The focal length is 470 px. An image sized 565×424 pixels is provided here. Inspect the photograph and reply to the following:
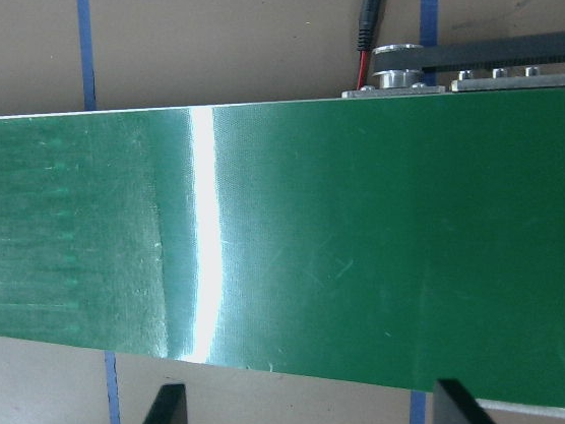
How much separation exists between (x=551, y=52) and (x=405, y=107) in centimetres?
6.7

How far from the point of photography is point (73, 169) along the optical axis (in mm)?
289

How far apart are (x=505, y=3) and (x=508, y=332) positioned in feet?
0.606

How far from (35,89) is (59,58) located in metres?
0.034

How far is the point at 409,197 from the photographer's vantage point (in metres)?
0.236

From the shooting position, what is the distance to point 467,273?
0.765 ft

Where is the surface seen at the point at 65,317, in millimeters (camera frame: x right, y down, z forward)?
(-143, 70, 306)

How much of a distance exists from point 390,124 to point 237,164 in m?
0.084

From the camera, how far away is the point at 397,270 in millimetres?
243

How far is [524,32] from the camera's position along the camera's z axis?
0.891ft

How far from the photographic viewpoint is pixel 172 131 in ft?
0.877

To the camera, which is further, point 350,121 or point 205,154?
point 205,154

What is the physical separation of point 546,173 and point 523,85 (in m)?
0.041

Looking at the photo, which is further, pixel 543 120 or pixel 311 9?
pixel 311 9

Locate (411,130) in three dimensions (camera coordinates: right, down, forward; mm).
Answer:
(63, -40, 231)

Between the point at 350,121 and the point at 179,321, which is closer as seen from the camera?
the point at 350,121

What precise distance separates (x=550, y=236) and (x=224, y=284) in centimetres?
17.0

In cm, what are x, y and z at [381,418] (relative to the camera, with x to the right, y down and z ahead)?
(7.0, 14.6, 33.0)

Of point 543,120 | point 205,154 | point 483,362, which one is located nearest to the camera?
point 543,120

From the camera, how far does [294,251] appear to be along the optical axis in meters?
0.257

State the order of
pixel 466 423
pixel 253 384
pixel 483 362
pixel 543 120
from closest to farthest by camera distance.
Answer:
pixel 466 423
pixel 543 120
pixel 483 362
pixel 253 384

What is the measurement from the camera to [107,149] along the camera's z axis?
0.921 ft

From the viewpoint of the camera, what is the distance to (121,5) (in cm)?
33.9
